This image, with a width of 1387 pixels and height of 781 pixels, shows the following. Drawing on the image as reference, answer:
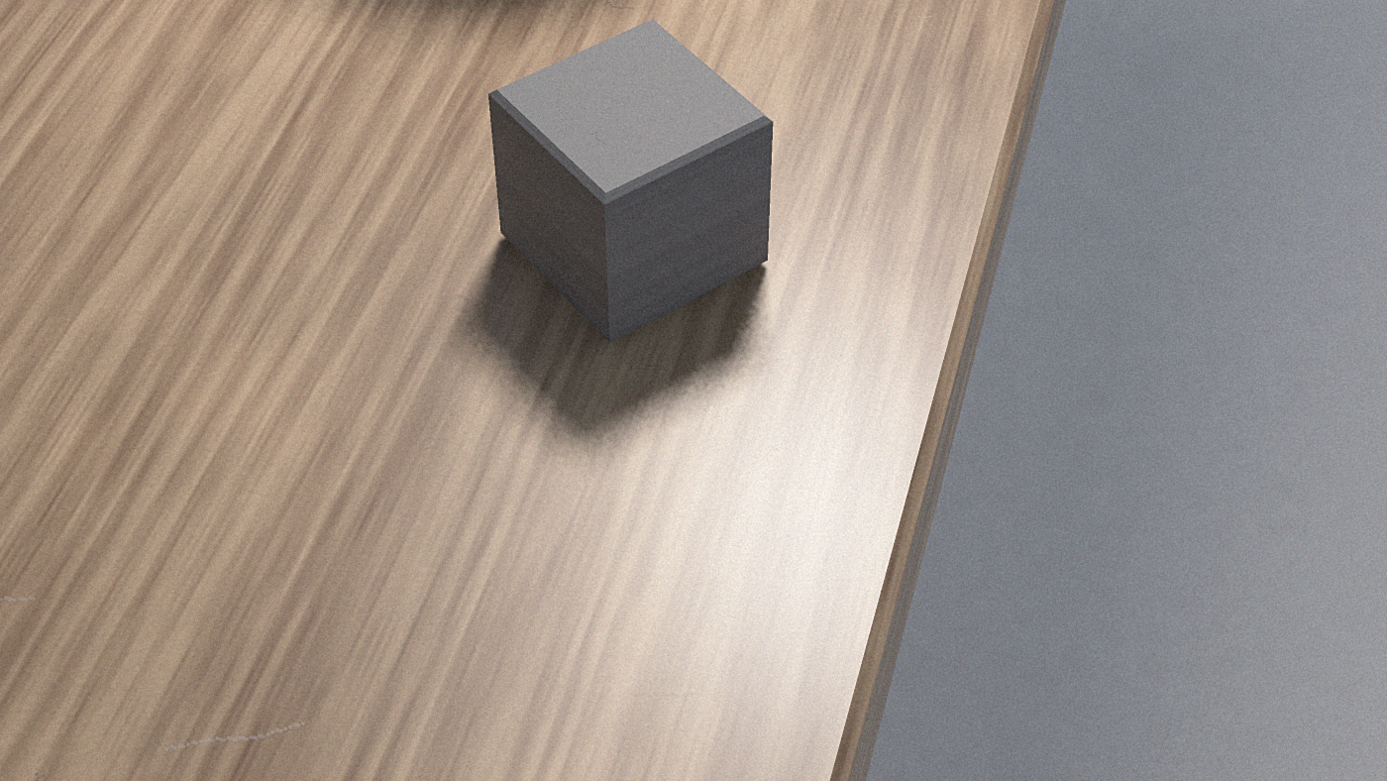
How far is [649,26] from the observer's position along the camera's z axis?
0.954 ft

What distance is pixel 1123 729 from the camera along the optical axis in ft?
3.74

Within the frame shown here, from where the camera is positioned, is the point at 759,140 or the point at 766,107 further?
the point at 766,107

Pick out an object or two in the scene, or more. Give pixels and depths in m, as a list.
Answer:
- cube (632, 177): 0.270 m

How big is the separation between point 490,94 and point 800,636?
0.09 metres

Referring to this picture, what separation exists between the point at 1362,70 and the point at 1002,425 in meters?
0.46

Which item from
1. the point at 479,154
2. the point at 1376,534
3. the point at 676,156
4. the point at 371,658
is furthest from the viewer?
the point at 1376,534

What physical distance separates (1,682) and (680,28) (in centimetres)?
14.9

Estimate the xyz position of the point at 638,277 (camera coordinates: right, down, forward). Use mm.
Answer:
(-7, -15, 281)

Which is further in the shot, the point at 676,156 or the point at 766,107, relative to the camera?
the point at 766,107

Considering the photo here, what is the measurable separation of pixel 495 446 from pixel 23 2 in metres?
0.13

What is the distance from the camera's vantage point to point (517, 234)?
296 mm

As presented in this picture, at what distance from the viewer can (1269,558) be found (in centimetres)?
122.0

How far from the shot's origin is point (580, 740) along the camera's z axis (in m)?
0.24

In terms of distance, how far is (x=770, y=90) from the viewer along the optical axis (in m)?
0.32

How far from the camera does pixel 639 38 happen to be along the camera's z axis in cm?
28.9

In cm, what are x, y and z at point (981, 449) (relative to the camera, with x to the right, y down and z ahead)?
(17.6, 3.6, 127.6)

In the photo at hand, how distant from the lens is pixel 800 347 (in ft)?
0.94
